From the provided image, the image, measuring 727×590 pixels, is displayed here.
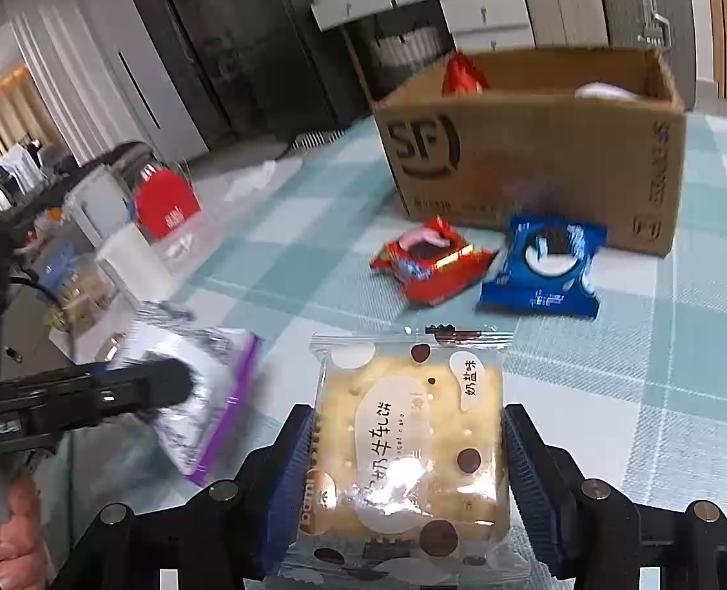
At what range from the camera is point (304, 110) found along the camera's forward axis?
2.224 meters

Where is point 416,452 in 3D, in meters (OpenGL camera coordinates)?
(0.014, -0.043, -0.101)

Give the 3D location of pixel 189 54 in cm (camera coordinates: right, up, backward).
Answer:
(-135.4, 180.8, -236.9)

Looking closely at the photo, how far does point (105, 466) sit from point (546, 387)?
0.365m

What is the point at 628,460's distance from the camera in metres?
0.135

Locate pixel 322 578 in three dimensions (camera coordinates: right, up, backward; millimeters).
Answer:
(-14, -80, -91)

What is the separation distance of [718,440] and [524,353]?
119mm

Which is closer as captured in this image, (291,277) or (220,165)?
(291,277)

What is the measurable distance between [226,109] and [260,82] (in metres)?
0.535

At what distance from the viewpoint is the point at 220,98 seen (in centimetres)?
257.7

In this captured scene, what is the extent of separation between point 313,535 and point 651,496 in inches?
5.47

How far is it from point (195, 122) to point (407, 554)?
3504mm

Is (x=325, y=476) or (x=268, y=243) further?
(x=268, y=243)

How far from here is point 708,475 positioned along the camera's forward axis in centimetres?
10.9

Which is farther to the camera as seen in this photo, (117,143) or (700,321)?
(117,143)

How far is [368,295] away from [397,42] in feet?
5.940

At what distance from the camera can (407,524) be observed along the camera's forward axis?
0.090 m

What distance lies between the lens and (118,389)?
14.5 centimetres

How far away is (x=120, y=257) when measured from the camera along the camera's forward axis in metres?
0.602

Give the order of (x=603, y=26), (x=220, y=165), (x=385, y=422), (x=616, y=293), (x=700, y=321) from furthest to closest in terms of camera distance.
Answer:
(x=220, y=165) → (x=603, y=26) → (x=616, y=293) → (x=700, y=321) → (x=385, y=422)

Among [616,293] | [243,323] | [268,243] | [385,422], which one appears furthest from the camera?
[268,243]

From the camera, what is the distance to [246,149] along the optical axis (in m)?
2.712

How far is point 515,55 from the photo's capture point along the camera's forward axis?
1.016 ft
